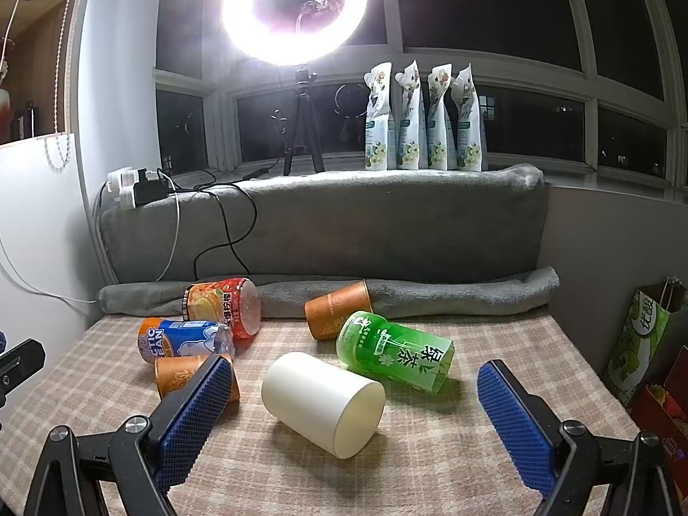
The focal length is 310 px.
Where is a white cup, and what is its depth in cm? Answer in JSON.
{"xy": [334, 407], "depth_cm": 21.9}
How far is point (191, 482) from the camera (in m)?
0.206
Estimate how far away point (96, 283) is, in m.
0.529
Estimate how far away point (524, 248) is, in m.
0.449
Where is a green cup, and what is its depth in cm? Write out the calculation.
Pixel: (376, 345)
Opposite edges: (385, 375), (402, 326)
Span in the image = √((402 - 385)² + (375 - 326)²) = 52 px
Physical span ≈ 5.4 cm
Depth = focal length × physical span / span in the image = 310 × 5.4 / 52 = 32.2 cm
